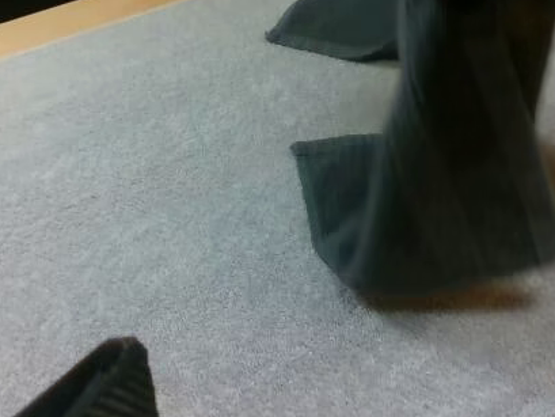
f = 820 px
In this image, the depth of the spot at (520, 292) is roughly 20 inches.
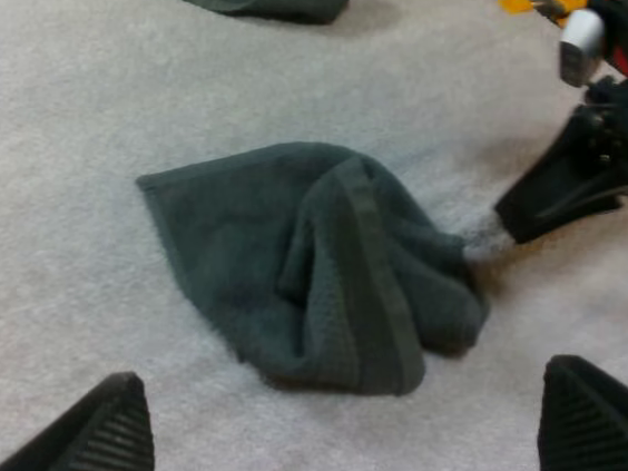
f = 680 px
In this image, the depth of the spot at (134, 465) is roughly 4 inches.
